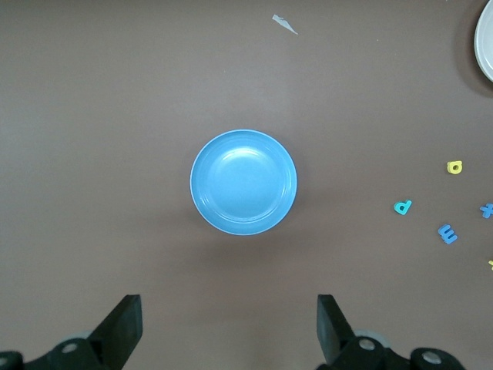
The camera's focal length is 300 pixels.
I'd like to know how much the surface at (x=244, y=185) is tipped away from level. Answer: 2°
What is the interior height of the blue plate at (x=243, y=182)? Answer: 19mm
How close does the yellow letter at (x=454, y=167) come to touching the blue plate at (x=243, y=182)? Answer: 298mm
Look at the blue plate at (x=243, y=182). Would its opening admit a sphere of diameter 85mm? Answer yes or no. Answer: yes
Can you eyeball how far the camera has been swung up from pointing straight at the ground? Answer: 8°
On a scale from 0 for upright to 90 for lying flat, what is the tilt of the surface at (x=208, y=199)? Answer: 68°
